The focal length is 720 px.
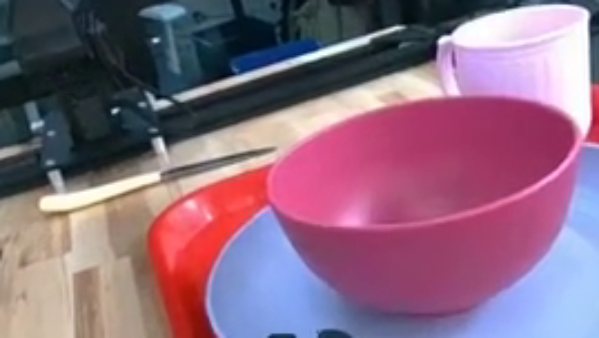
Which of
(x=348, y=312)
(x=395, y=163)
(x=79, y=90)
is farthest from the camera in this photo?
(x=79, y=90)

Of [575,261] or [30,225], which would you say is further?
[30,225]

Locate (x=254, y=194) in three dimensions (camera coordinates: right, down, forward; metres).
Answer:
(-0.036, 0.021, 0.559)

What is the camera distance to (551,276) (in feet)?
1.255

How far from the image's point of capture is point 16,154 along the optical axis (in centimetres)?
78.9

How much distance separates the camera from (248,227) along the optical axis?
0.441 meters

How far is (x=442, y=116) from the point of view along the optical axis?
424 mm

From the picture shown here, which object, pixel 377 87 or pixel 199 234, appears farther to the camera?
pixel 377 87

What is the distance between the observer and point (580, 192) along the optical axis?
1.417ft

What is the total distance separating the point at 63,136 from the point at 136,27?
392mm

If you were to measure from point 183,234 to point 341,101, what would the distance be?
0.998 feet

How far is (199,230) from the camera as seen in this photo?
531 mm

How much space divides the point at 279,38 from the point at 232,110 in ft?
9.699

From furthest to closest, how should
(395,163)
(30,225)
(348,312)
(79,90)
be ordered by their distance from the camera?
1. (79,90)
2. (30,225)
3. (395,163)
4. (348,312)

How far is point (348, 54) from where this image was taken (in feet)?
2.866

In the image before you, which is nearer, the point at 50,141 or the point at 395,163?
the point at 395,163

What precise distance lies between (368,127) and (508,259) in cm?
13.9

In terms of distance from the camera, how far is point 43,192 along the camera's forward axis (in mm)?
701

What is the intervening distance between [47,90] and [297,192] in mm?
415

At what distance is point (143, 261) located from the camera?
52.0 centimetres

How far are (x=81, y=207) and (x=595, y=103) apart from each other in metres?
0.432

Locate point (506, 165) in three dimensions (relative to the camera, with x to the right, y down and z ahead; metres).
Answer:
(0.108, -0.001, 0.395)

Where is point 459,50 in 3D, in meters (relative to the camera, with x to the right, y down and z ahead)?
(0.105, -0.078, 0.503)
